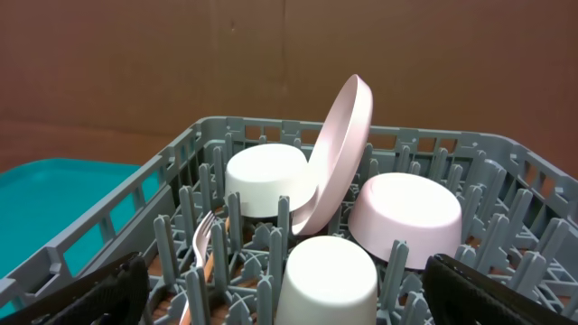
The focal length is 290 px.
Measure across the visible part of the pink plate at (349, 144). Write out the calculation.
True size ~ 14.8 cm
Opposite edges: (306, 234), (363, 82)
Size in pixels = sqrt((363 - 306)**2 + (234 - 82)**2) = 162 px
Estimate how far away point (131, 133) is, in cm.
70.6
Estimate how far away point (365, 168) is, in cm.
43.1
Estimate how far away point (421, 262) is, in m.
0.26
